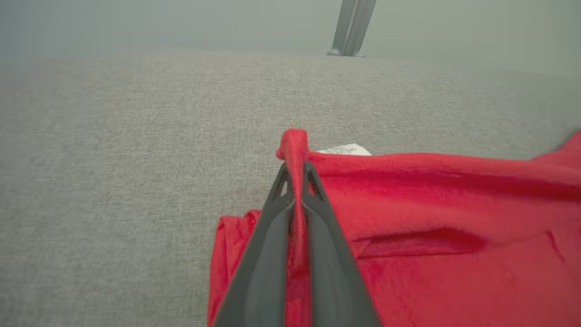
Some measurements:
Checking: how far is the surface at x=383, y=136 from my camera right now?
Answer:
18.8 cm
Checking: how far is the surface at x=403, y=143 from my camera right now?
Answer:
18.5 cm
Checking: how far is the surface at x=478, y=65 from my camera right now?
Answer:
65.3 cm
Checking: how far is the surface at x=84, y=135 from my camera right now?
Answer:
16.4 cm
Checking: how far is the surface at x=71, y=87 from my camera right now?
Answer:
20.3 cm
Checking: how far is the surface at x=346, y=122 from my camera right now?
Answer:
19.5 cm
